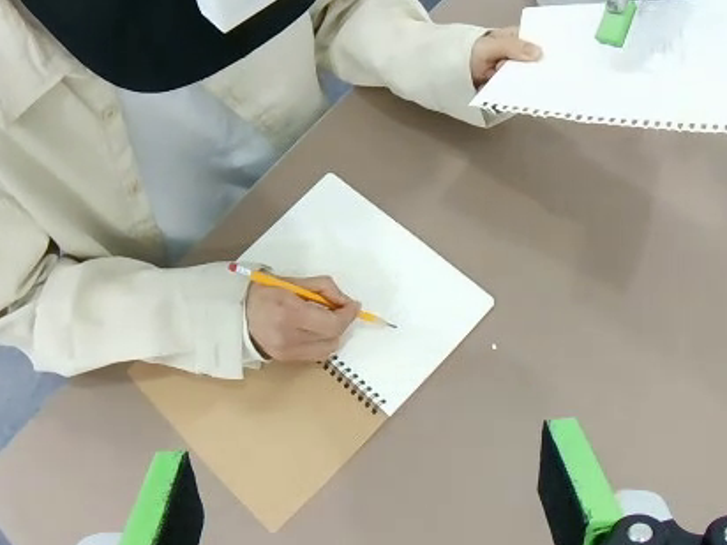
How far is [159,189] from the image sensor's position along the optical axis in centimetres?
61.4

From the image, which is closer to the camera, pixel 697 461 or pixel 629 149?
pixel 697 461

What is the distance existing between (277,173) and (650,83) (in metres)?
0.367

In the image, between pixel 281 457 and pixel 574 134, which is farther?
pixel 574 134

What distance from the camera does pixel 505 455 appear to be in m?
0.513

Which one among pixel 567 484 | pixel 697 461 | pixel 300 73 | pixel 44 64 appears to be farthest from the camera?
pixel 300 73

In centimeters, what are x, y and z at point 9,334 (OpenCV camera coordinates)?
(-32.8, 5.9, 53.0)

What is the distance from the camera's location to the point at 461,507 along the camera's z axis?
0.500m

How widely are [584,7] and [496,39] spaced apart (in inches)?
3.31

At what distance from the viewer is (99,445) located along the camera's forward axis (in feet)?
1.785

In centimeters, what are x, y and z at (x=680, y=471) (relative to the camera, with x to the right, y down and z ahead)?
(27.7, 17.2, 49.1)

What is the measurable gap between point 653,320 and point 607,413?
0.098 metres

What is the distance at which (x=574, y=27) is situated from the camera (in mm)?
493

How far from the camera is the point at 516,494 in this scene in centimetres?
50.0

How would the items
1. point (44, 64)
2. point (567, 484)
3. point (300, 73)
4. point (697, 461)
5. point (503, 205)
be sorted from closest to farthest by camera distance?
point (567, 484), point (44, 64), point (697, 461), point (503, 205), point (300, 73)

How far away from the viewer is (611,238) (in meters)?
0.578

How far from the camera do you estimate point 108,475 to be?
0.532 meters

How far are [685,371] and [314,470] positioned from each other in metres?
0.340

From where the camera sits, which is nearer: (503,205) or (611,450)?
(611,450)

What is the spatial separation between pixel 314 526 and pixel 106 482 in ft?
0.644

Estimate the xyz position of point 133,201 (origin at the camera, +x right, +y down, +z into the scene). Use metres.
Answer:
(-0.220, -0.068, 0.583)

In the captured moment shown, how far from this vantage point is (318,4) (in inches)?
24.96

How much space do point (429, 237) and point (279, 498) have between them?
0.890 ft
